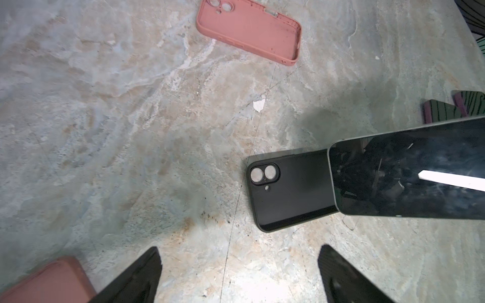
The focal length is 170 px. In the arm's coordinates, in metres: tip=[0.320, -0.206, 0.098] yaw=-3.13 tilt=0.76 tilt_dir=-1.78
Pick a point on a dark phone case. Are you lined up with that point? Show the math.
Dark phone case: pixel (297, 200)
Where the gripper would land if lowered vertically: (219, 231)
Error right in the picture ~ 0.092 m
Error up in the picture ~ 0.030 m
Picture right, in the arm's axes = (cos(yaw), sin(yaw)) = (cos(-3.13), sin(-3.13)) = (-1.000, -0.012)
Picture up, in the arm's axes = (-sin(yaw), cos(yaw)) = (0.012, -1.000)
Move = error right * picture right + error up * picture up = 0.092 * (-1.000, -0.012) + 0.030 * (0.012, -1.000) = (-0.092, -0.031) m
Target = tip + move = (0.320, -0.206) + (-0.092, -0.031) = (0.228, -0.237) m
Distance to move = sqrt((-0.092)**2 + (-0.031)**2) = 0.097 m
Lined up (within 0.02 m)? 0.097 >= 0.02, so no
